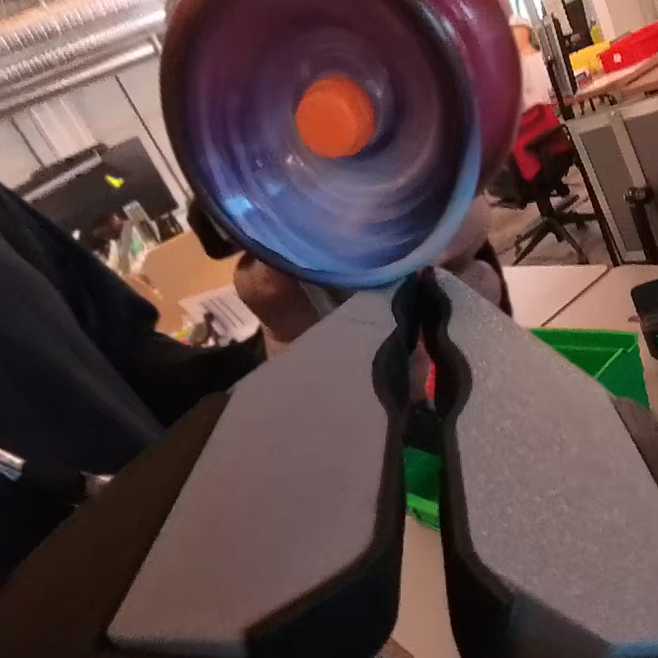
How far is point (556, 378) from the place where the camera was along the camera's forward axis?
0.10 meters

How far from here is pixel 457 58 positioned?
10.1cm

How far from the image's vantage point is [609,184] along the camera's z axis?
3.926 feet

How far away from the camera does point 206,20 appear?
0.11 m

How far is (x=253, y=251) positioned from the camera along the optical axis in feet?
0.42

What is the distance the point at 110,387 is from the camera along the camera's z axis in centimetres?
39.2

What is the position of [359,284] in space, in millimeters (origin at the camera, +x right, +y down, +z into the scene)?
(7, -8, 122)

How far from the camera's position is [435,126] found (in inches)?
4.31

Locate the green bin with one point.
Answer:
(592, 357)

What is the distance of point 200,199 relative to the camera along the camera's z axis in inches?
4.97
